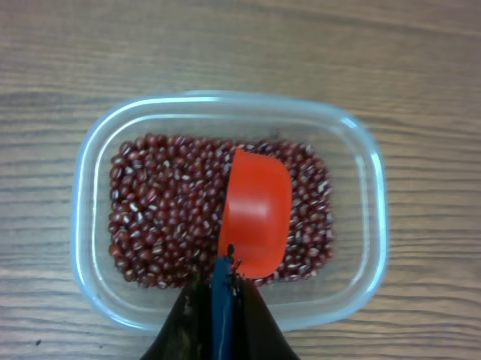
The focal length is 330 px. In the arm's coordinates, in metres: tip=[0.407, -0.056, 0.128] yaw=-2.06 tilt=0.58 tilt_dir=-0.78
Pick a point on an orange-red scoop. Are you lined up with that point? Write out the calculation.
Orange-red scoop: pixel (255, 222)
Going straight down, the gripper lands at: (230, 297)
Gap right in the picture ≈ 0.019 m
Gap up in the picture ≈ 0.022 m
Picture right, in the arm's axes = (cos(yaw), sin(yaw)) = (cos(-2.06), sin(-2.06)) = (-0.470, -0.883)
Picture up, in the arm's axes = (-sin(yaw), cos(yaw)) = (0.883, -0.470)
Move = gap right × picture right + gap up × picture up = 0.019 × (-0.470, -0.883) + 0.022 × (0.883, -0.470) = (0.010, -0.027) m
Target = tip + move = (0.407, -0.056) + (0.010, -0.027) = (0.417, -0.083) m
Distance to move = √(0.010² + (-0.027)²) = 0.029 m
Lined up (within 0.02 m)? 0.029 ≥ 0.02, so no
